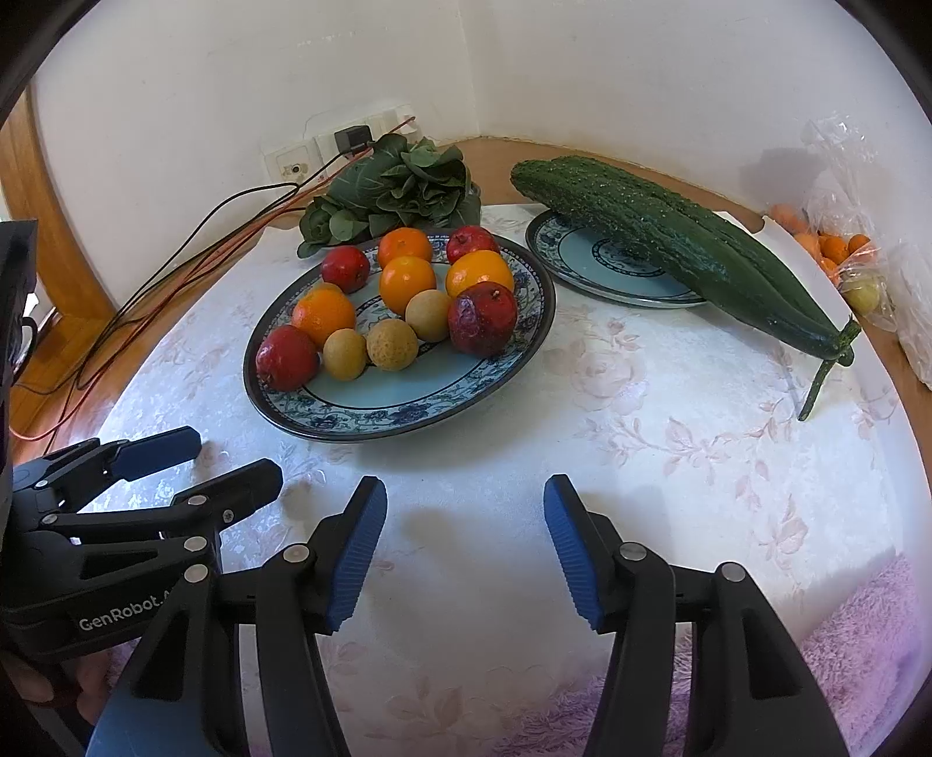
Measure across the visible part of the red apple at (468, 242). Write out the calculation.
Actual size: about 2.7 cm
Endpoints: (446, 248), (493, 236)
Size in pixels = sqrt((493 - 446)^2 + (248 - 236)^2) = 49 px
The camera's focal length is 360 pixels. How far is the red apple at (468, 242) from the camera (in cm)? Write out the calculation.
Depth = focal length * actual size / size in pixels = 360 * 2.7 / 49 = 19.8 cm
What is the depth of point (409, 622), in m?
0.101
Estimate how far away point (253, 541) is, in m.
0.124
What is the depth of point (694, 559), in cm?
9.9
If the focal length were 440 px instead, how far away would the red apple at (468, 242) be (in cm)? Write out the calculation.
Depth = focal length * actual size / size in pixels = 440 * 2.7 / 49 = 24.2 cm
